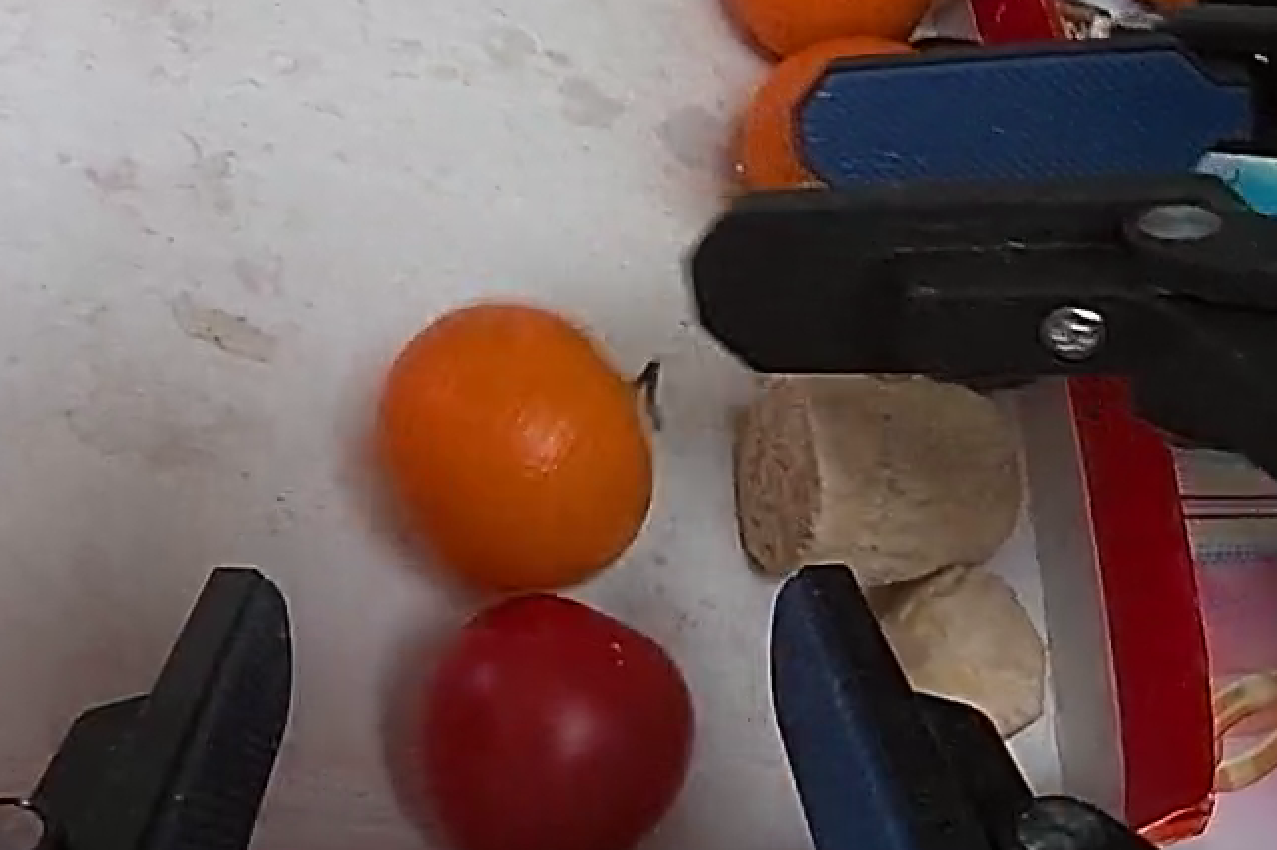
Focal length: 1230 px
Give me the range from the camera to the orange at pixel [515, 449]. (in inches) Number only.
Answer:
5.5
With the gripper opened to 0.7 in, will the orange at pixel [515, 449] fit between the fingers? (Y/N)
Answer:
N
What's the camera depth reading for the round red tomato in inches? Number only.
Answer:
5.0
